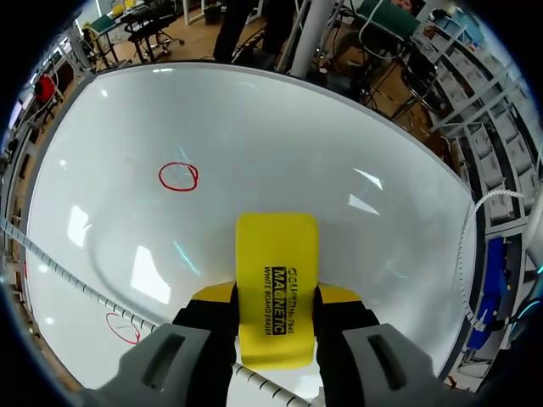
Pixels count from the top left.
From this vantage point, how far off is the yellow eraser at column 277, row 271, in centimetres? About 9.4 cm
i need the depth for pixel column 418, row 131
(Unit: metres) About 1.137 m
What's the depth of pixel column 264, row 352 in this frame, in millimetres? About 83 mm
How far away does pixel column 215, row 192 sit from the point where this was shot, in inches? About 5.2 in
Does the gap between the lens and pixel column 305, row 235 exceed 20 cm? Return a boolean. False
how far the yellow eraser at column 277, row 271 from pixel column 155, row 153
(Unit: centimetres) About 14.4 cm
